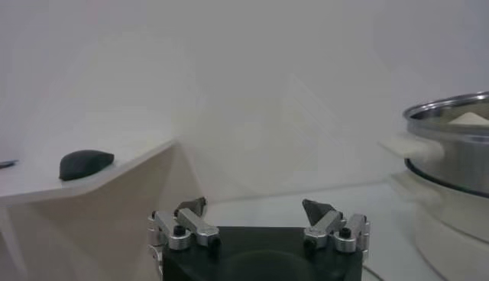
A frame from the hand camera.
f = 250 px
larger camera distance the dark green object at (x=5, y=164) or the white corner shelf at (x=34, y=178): dark green object
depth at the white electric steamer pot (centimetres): 27.7
